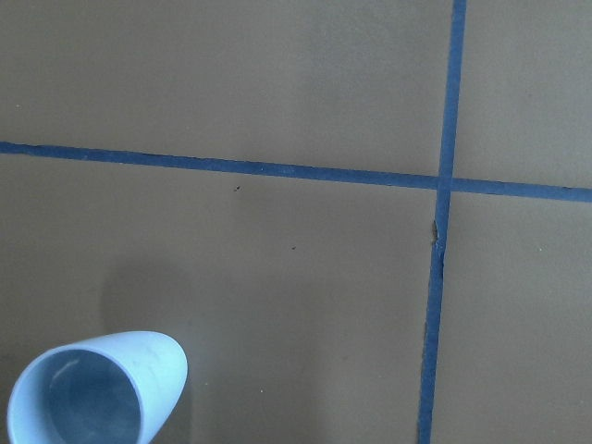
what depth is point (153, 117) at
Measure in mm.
347 mm
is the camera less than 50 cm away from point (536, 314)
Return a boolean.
true
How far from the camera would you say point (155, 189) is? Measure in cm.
34.2 cm
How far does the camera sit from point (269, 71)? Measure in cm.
34.1 cm
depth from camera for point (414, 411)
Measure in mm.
315 mm
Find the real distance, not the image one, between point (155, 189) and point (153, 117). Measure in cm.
5.9 cm
